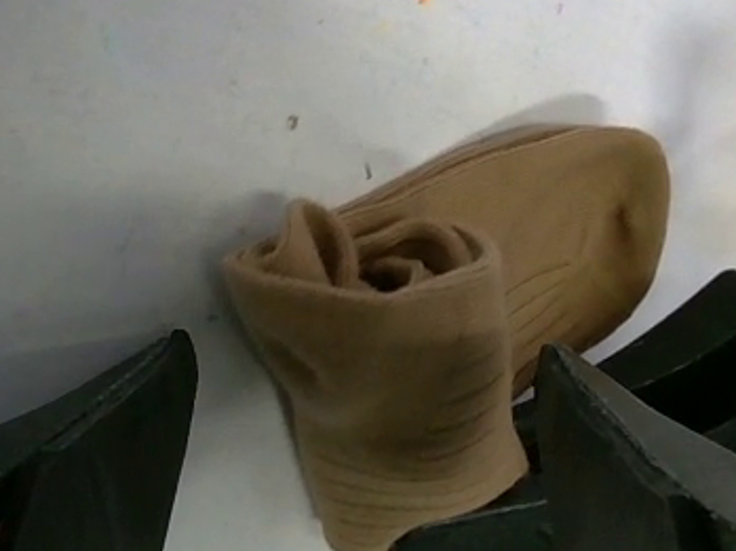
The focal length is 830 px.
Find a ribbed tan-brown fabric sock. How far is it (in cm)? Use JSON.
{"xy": [380, 328], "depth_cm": 14.5}
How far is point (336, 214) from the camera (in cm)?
16.7
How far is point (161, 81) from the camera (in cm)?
13.3
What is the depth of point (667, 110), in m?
0.29
